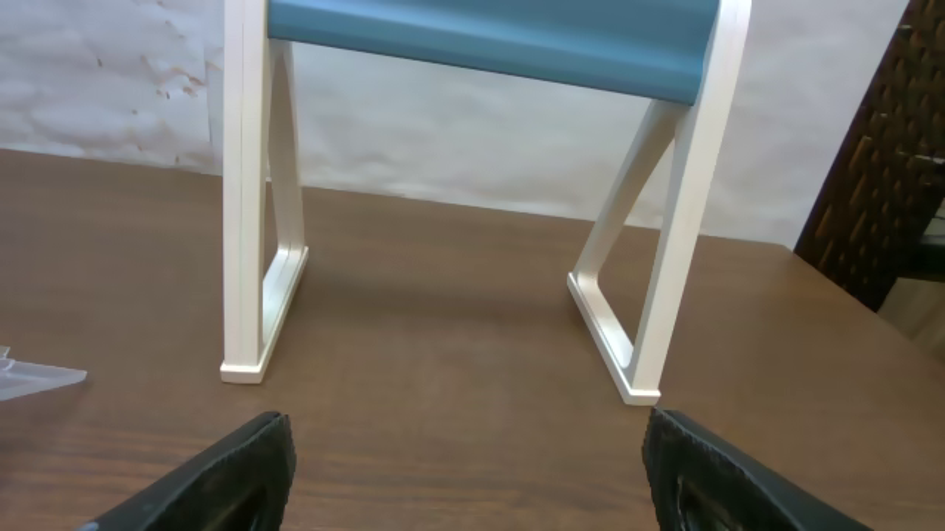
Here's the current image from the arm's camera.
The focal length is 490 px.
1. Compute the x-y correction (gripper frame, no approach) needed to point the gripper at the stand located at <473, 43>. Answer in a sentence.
The alignment correction needed for the stand located at <473, 43> in the gripper's own frame is 0.3 cm left and 5.7 cm up.
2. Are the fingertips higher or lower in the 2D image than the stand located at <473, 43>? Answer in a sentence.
In the 2D image, the fingertips appear lower than the stand located at <473, 43>.
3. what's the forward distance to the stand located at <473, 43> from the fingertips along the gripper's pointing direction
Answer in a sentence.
Moving straight along its axis, the tool tip reaches the level of the stand located at <473, 43> after 23.6 cm.
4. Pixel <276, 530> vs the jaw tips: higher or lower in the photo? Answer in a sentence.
Pixel <276, 530> is lower in the photo.
